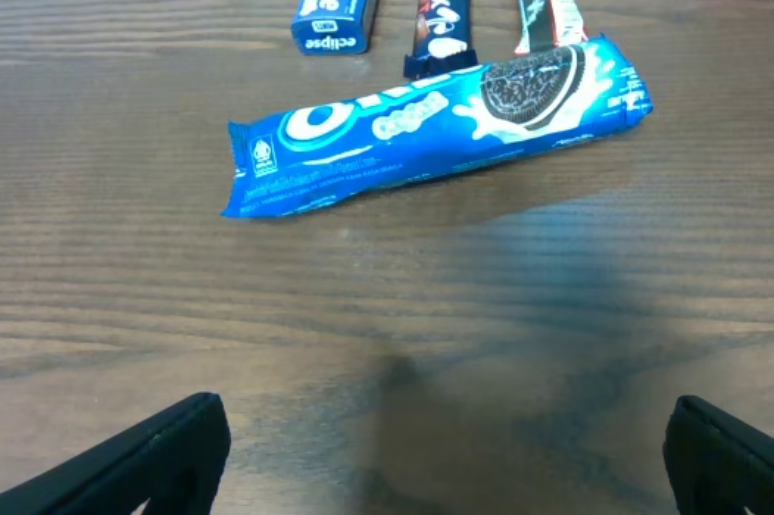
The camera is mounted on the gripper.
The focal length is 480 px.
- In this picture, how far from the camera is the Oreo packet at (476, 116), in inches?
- It's about 7.6 inches away.
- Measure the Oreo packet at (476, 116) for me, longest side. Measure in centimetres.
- I'd put the Oreo packet at (476, 116) at 17.0 centimetres.
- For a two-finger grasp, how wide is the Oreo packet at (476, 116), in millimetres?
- 40 millimetres, roughly.
